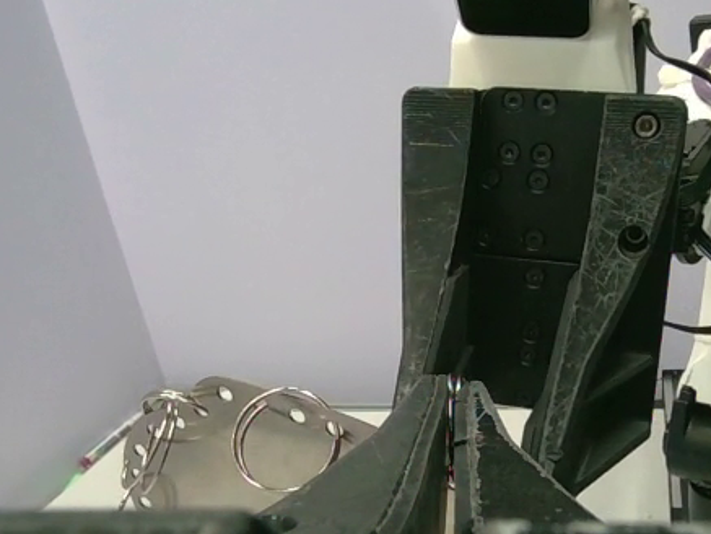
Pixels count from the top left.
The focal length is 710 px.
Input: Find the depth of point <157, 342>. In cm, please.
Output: 113.5 cm
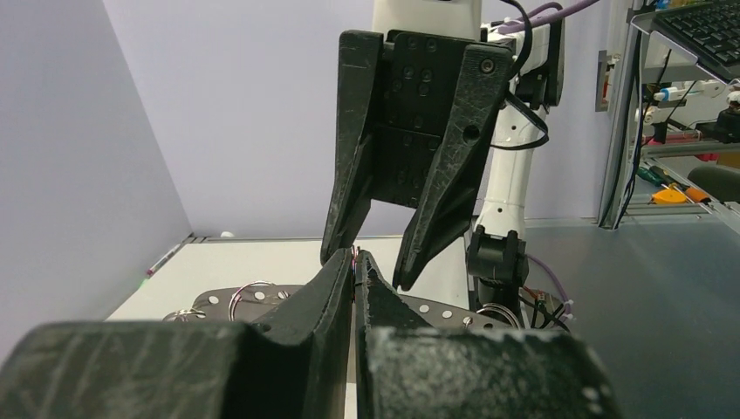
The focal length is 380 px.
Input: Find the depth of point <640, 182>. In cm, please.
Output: 96.5 cm
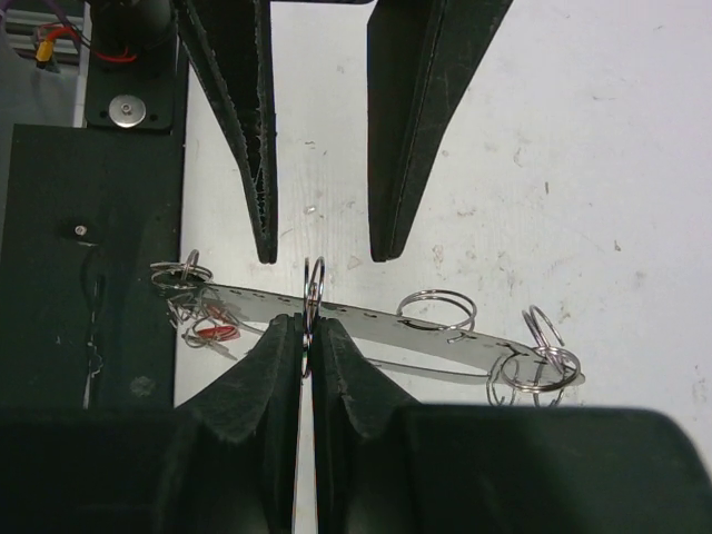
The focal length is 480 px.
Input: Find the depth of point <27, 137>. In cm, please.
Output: 36.3 cm
